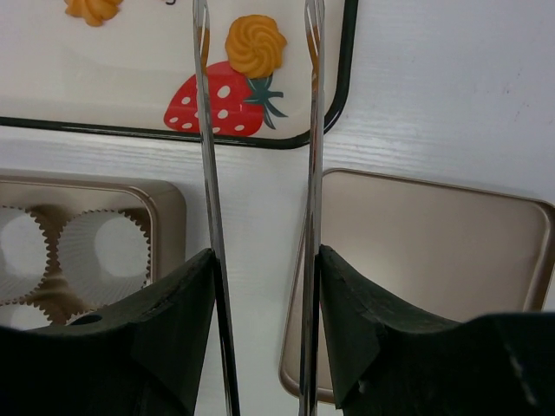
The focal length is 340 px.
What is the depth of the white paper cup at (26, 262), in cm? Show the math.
Real span ≈ 6.4 cm
Opposite edges: (26, 211), (26, 295)
Span in pixels = 295 - 211 = 84 px
Distance = focal length * real span / span in pixels = 340 * 6.4 / 84 = 25.9 cm
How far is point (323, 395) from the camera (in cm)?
27.9
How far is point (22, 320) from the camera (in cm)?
27.7
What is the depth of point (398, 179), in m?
0.251
